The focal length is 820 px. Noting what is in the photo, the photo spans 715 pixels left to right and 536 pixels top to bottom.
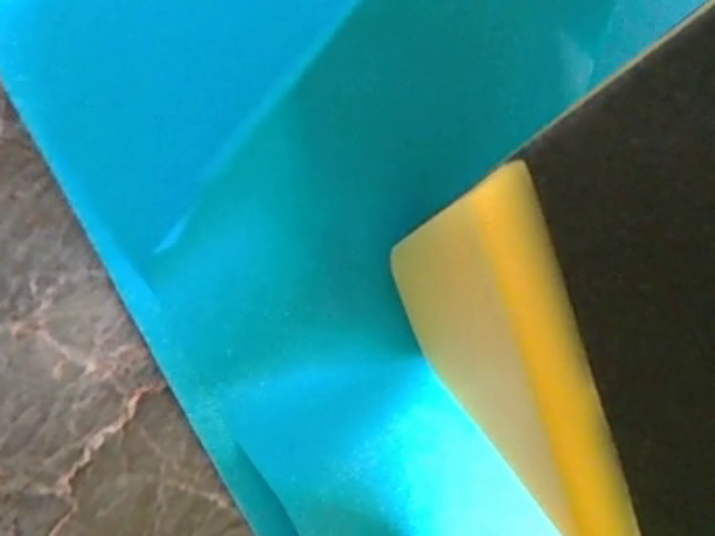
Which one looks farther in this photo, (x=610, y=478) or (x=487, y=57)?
(x=487, y=57)

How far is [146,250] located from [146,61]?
0.68 inches

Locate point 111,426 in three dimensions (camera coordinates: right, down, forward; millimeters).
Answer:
(-23, 15, 78)

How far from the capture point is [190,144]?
0.258 feet

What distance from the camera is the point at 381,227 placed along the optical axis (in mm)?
88

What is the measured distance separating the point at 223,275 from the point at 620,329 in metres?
0.043

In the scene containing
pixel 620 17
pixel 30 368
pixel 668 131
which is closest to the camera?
pixel 668 131

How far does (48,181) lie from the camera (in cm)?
7.4

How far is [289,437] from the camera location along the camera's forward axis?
3.39 inches

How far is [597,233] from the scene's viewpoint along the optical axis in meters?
0.049

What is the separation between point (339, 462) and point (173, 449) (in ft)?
0.060

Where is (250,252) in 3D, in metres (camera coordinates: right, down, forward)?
(-0.011, -0.001, 0.082)

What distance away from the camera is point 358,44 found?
8.5 centimetres

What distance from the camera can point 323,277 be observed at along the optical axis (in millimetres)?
86

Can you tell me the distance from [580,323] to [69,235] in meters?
0.047

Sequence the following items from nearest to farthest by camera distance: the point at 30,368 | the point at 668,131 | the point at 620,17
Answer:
the point at 668,131, the point at 30,368, the point at 620,17

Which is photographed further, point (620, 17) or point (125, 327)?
point (620, 17)

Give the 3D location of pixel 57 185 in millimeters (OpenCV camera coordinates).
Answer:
(-27, -7, 75)

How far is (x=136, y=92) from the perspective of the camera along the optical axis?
76 mm

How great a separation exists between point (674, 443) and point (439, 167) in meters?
0.047

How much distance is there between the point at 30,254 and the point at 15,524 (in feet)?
0.082

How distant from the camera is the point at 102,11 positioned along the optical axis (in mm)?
74
